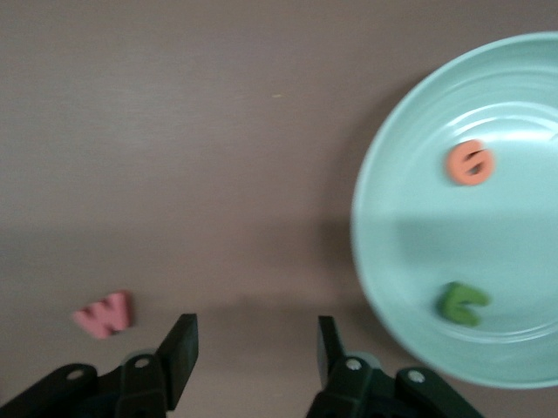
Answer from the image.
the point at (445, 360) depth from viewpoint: 20.3 cm
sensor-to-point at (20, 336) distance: 23.2 cm
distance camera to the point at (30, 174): 21.8 cm
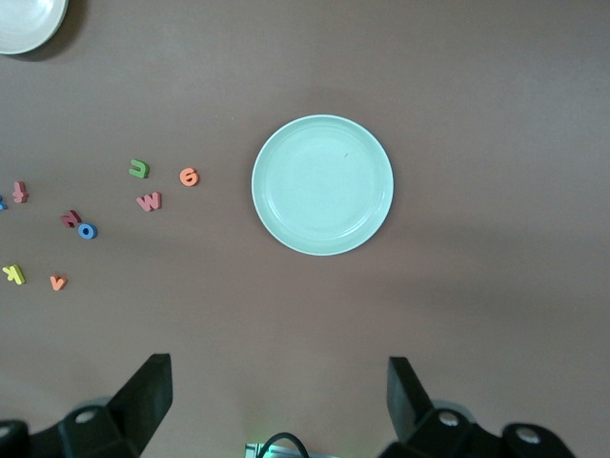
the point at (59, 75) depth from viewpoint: 52.8 cm
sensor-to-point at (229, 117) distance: 52.6 cm
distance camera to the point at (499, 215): 53.2 cm
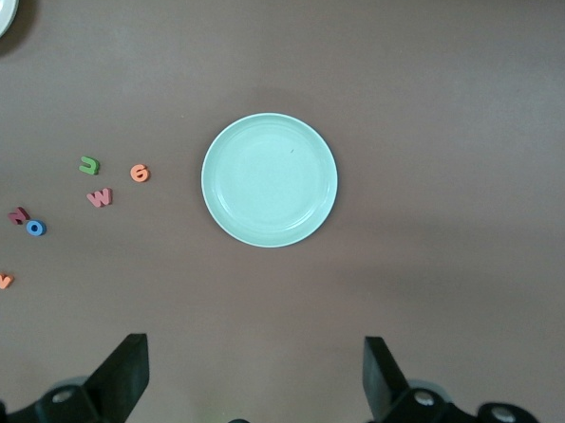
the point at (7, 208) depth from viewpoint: 58.1 cm
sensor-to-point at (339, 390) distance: 64.4 cm
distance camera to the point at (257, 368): 63.8 cm
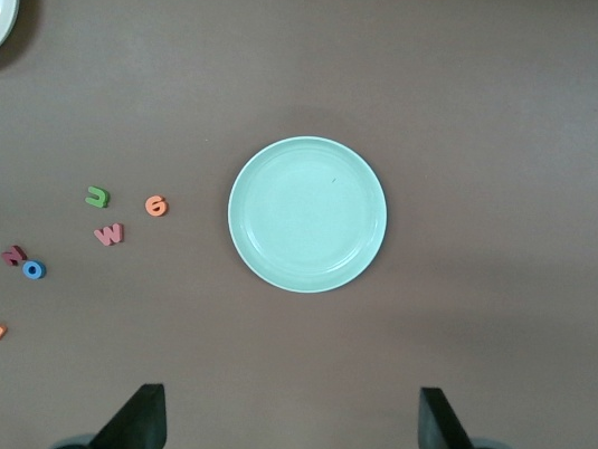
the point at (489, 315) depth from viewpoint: 57.3 cm
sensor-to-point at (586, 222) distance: 54.2 cm
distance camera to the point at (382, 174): 55.3 cm
